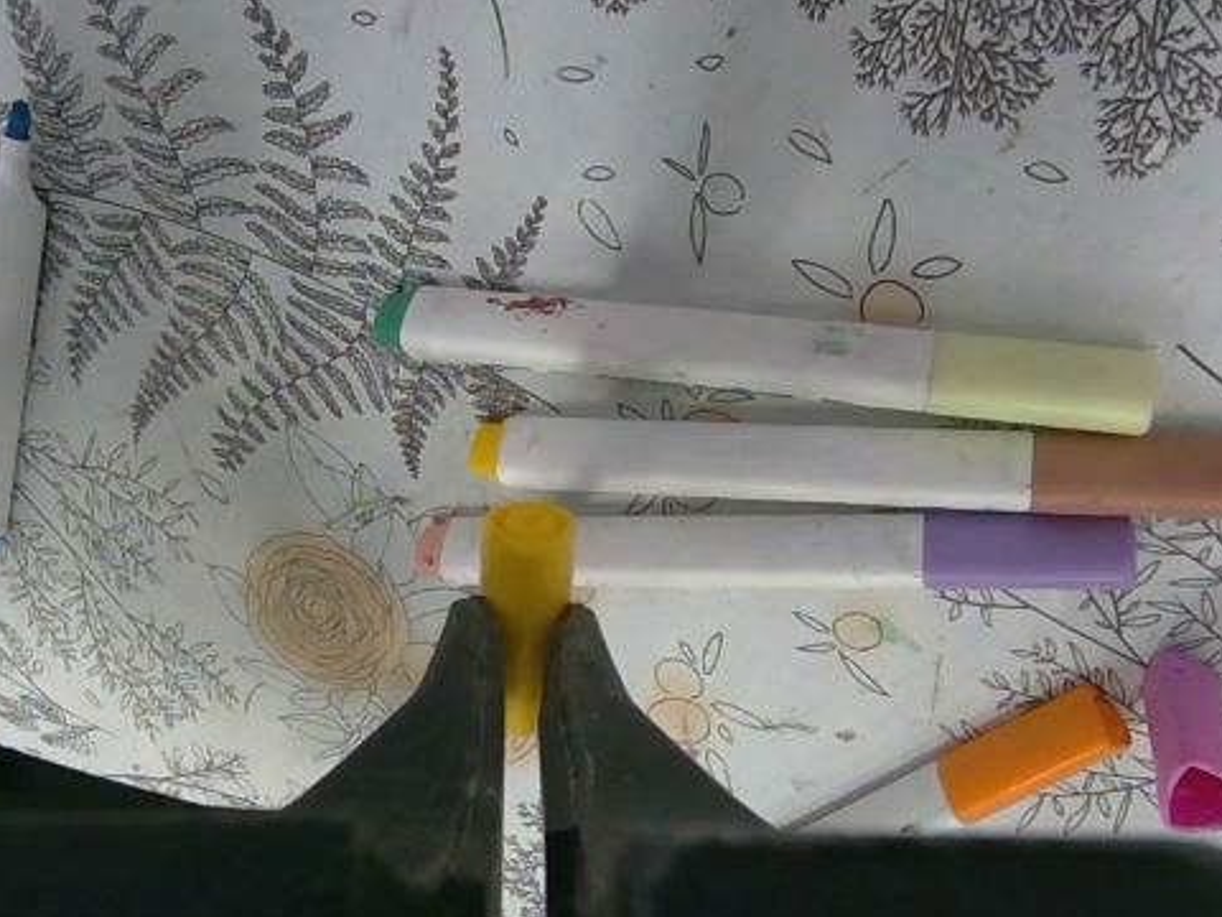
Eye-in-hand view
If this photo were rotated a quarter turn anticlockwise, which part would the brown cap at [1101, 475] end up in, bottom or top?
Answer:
top
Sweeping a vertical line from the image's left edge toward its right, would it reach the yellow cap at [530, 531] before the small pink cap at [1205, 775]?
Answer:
yes
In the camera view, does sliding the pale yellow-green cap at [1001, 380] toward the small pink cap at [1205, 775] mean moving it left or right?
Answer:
right
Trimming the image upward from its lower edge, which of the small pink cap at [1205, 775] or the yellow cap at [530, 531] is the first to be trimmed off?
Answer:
the small pink cap
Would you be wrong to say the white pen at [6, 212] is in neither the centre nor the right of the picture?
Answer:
no
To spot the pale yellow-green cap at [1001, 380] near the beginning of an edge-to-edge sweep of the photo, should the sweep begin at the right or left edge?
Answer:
right
